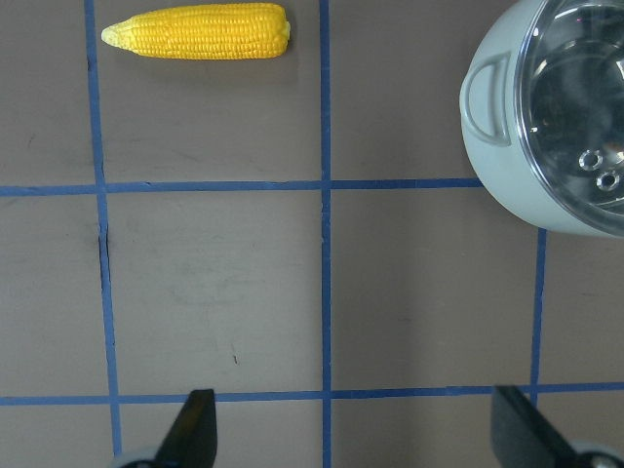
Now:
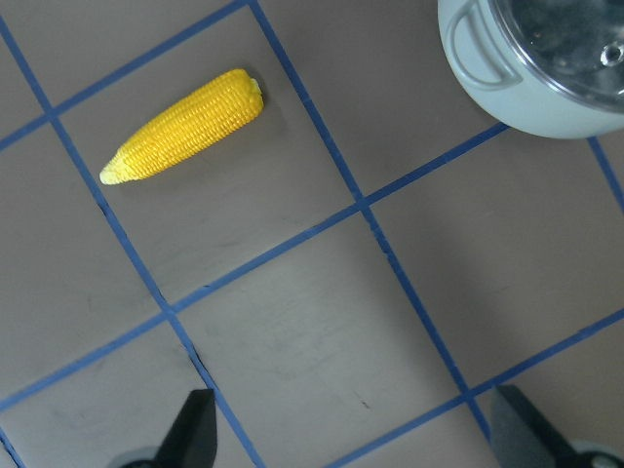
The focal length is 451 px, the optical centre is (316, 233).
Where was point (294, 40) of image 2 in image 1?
[342, 9]
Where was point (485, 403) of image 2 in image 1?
[338, 408]
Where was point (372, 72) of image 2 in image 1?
[394, 76]
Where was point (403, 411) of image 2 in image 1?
[265, 382]
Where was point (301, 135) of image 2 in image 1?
[304, 95]
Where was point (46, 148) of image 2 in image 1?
out of view
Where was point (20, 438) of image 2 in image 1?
out of view
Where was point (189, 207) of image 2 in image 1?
[170, 104]
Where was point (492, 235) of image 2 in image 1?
[419, 270]
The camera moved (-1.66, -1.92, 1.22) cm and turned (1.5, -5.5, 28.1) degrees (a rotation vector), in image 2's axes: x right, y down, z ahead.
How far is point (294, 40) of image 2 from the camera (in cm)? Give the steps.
Match in image 1: (342, 9)
Lens distortion: small
Corrected for the turn = (342, 9) rotated by (-1.5, 5.5, -28.1) degrees = (279, 27)
Shift in x = 279 - 294 = -15 px
Pixels from centre = 279 - 316 = -37 px
Depth = (focal length · move right - pixels from centre · move ahead) / shift = (451 · (-1.66) - (-37) · 1.22) / (-15) = (-748.66 - (-45.14)) / (-15) = -703.52 / (-15) = 46.9 cm
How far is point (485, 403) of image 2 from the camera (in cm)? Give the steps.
Match in image 1: (338, 408)
Lens distortion: small
Corrected for the turn = (338, 408) rotated by (-1.5, 5.5, -28.1) degrees = (466, 382)
Shift in y = 382 - 403 = -21 px
Pixels from centre = 382 - 233 = 149 px
Depth = (focal length · move down - pixels from centre · move ahead) / shift = (451 · (-1.92) - 149 · 1.22) / (-21) = (-865.92 - 181.78) / (-21) = -1047.7 / (-21) = 49.9 cm
